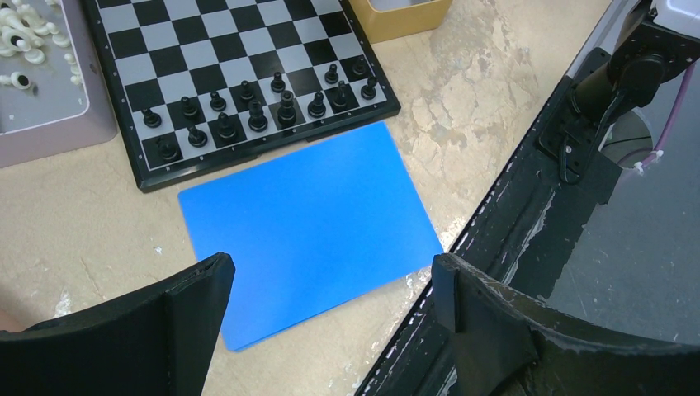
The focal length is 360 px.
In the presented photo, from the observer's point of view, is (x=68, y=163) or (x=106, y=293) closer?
(x=106, y=293)

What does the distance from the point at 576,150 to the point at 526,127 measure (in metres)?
0.065

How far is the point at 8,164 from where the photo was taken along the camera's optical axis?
12.61 inches

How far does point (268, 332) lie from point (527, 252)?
28.3 cm

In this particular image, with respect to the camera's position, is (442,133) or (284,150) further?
(442,133)

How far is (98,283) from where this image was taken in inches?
12.25

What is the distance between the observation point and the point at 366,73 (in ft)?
1.322

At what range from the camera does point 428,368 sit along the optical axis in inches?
13.28

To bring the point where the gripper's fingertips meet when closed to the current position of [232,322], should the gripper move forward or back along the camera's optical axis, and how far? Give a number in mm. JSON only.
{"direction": "forward", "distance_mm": 170}

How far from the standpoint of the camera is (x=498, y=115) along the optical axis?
0.441 m

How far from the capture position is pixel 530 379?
7.4cm

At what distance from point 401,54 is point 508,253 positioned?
10.62 inches

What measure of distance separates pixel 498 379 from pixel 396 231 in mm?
271

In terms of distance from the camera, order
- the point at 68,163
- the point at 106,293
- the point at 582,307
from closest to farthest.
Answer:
the point at 106,293
the point at 68,163
the point at 582,307

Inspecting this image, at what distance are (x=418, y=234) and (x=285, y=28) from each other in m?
0.274

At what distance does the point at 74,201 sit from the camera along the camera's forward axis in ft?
1.069

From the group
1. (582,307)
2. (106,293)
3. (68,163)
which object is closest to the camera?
(106,293)

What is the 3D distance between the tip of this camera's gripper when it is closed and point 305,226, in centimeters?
20.6

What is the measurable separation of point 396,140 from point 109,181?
295mm

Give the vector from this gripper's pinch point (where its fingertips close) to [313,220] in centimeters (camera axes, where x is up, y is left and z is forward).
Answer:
(0.6, 3.4, 20.4)

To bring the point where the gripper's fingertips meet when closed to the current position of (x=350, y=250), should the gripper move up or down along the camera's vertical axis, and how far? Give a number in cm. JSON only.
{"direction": "down", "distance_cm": 2.3}

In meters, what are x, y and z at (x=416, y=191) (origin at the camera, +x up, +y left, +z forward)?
(0.010, -0.064, 0.372)

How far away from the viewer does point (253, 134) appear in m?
0.358

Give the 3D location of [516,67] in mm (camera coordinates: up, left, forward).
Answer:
(179, -214, 468)

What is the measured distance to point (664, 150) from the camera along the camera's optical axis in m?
0.462

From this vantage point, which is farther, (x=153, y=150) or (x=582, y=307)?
(x=582, y=307)

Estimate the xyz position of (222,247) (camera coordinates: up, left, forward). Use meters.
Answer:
(-0.044, 0.126, 0.334)
